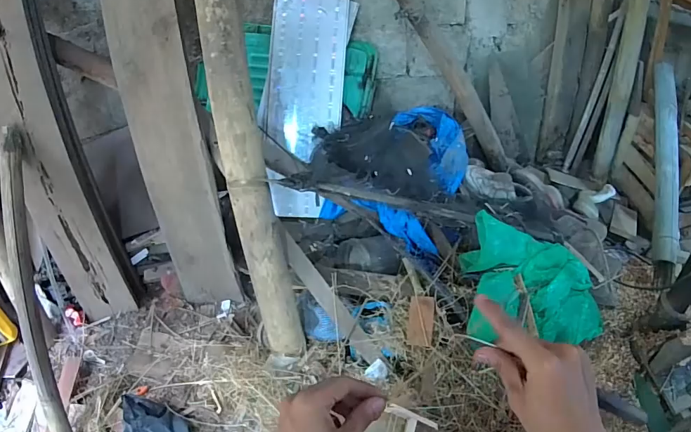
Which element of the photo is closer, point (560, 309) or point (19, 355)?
point (560, 309)

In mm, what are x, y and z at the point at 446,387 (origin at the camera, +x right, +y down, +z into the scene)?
(212, 354, 838)

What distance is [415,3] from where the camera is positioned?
1071mm

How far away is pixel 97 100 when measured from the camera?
3.937ft

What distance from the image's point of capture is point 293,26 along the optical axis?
1164mm

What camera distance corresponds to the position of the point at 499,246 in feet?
3.05

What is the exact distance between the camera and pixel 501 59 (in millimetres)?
1303

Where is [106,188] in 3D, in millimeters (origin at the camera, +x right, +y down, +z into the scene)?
(-730, -110, 1187)

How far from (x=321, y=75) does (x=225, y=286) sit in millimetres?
641

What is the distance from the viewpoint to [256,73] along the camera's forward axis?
124.0 centimetres

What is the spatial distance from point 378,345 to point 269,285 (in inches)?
10.92

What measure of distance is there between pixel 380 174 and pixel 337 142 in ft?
0.44

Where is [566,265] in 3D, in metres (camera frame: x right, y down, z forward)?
(0.511, 0.100, 0.910)

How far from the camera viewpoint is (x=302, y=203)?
3.964 ft

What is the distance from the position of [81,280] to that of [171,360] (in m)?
0.36

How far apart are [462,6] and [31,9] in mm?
1213

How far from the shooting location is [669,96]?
3.639 feet

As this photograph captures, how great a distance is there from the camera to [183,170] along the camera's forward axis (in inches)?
37.42

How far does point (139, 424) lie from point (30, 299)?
14.80 inches
